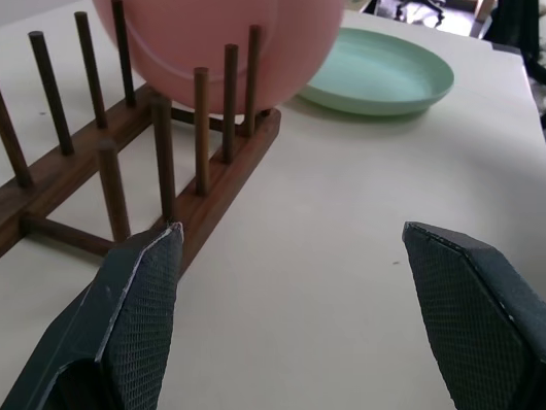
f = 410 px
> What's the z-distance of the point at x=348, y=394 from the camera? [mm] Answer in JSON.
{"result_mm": 176}
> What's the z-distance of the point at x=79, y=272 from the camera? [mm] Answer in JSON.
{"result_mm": 211}
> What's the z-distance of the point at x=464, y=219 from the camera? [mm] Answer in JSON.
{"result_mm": 281}
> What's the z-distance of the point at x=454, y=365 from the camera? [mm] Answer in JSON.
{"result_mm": 80}
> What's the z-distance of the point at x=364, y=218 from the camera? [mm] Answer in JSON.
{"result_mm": 269}
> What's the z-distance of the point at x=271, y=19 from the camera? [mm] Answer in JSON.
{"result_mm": 249}
